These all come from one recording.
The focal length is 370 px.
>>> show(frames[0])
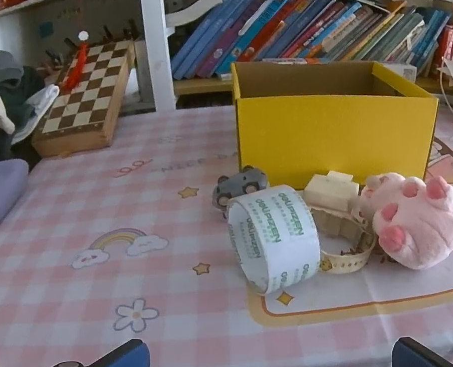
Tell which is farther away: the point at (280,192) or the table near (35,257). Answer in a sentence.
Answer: The more distant is the table near (35,257).
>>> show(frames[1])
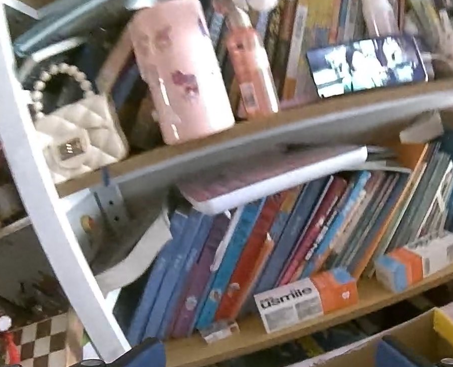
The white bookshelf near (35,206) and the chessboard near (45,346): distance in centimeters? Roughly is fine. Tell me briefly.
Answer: Roughly 21cm.
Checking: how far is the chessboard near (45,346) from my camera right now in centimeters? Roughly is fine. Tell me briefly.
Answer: About 46cm.
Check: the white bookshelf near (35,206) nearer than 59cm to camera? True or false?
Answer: true
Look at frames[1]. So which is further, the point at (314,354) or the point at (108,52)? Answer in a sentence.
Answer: I'd go with the point at (314,354).
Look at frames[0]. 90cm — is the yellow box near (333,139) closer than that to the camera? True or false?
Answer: true
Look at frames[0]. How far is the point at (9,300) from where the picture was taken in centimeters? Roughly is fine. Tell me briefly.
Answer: Maybe 32cm.
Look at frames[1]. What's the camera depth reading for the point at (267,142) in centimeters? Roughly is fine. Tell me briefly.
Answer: Depth: 66cm.
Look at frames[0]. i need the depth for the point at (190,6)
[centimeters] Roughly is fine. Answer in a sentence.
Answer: It's roughly 69cm from the lens.
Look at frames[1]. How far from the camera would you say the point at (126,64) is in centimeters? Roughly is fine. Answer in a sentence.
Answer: The point at (126,64) sits about 45cm away.
